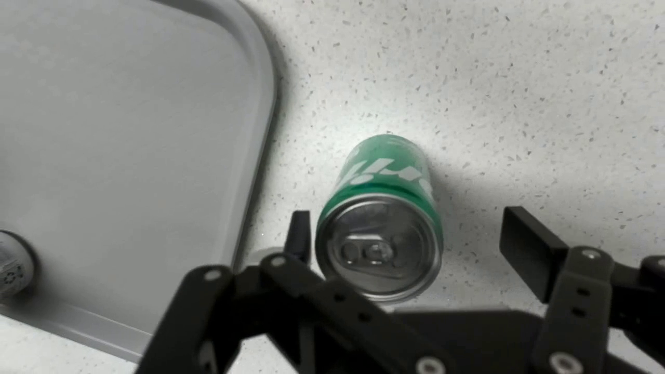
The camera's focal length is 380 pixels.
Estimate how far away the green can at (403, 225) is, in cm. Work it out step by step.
Real size ≈ 5.1 cm
Opposite edges: (332, 193), (442, 244)
Size in pixels = √((442 − 332)² + (244 − 193)²) = 121 px
Distance from the camera = focal length × real size / size in pixels = 380 × 5.1 / 121 = 16.0 cm
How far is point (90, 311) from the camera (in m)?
0.332
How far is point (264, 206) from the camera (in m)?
0.280
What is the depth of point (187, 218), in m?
0.288
